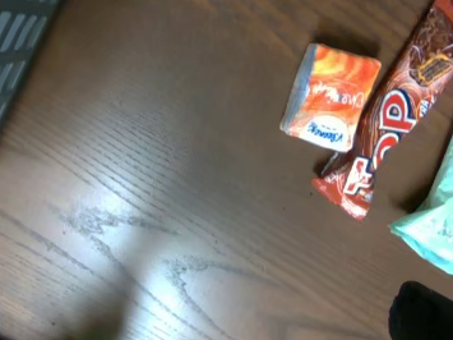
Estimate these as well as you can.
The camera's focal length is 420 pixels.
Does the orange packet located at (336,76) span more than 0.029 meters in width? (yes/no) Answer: yes
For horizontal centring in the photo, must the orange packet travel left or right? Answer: left
